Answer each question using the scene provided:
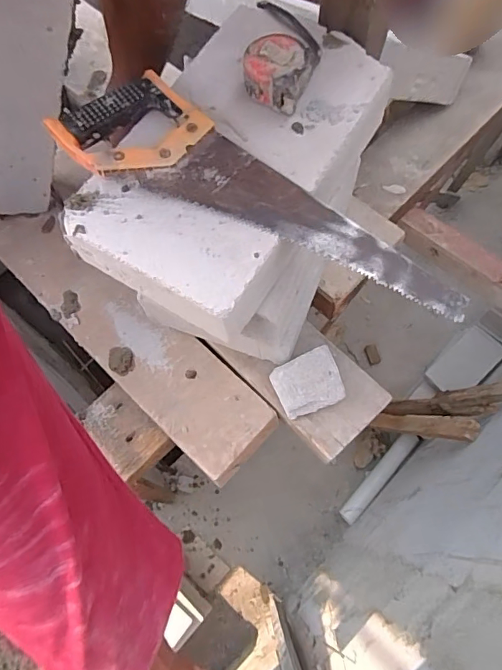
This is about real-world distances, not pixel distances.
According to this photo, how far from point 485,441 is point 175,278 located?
139.5 cm

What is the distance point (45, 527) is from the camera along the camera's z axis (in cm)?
23.1

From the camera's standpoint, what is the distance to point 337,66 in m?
0.50

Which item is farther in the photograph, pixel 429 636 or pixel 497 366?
pixel 497 366

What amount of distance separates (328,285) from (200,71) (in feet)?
0.99

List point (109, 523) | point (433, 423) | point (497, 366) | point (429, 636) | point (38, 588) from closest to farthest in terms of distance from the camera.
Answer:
point (38, 588) < point (109, 523) < point (429, 636) < point (433, 423) < point (497, 366)

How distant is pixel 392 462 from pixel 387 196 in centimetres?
177.6

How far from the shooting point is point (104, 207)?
45.4 cm

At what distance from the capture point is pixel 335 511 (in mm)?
2371

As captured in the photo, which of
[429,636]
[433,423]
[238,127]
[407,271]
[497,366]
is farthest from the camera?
[497,366]

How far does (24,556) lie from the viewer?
0.23 m

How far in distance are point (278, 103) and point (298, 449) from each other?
2275 mm

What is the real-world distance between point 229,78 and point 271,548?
2.23 meters

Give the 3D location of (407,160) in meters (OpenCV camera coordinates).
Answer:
(0.265, -0.296, 0.810)

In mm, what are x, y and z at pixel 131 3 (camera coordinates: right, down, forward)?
(-120, -333, 481)

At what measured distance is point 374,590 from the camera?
3.919ft

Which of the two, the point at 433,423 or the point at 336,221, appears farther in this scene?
the point at 433,423

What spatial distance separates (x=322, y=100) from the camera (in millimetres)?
485

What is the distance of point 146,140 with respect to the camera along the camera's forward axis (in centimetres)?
49.2

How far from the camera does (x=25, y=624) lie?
23.9 cm

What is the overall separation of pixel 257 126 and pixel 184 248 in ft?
0.51

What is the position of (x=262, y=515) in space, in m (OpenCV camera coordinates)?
(0.058, 0.908, 2.403)
